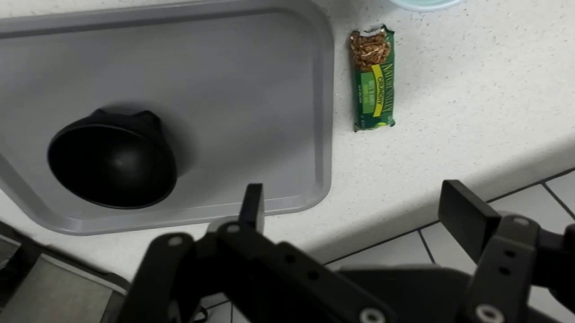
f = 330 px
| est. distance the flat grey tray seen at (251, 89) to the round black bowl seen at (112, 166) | 17.6 cm |
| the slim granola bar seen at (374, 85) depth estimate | 34.9 cm |
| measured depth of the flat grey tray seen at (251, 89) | 36.4 cm |
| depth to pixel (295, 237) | 56.3 cm |
